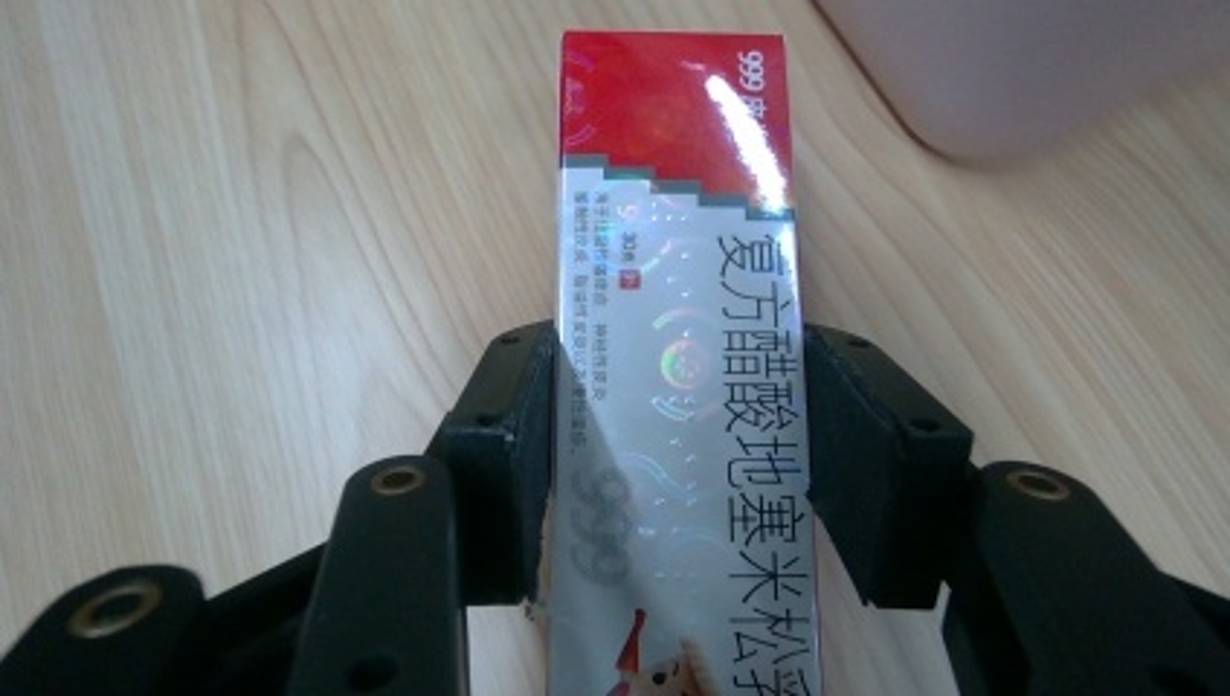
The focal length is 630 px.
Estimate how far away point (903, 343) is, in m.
0.134
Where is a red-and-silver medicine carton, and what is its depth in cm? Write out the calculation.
Pixel: (680, 604)
Opposite edges: (558, 363), (802, 363)
Span in pixels = 802 - 558 = 244 px
Real span: about 3.6 cm
Depth = focal length * real span / span in pixels = 630 * 3.6 / 244 = 9.3 cm
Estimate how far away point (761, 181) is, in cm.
9.9
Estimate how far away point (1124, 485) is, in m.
0.129
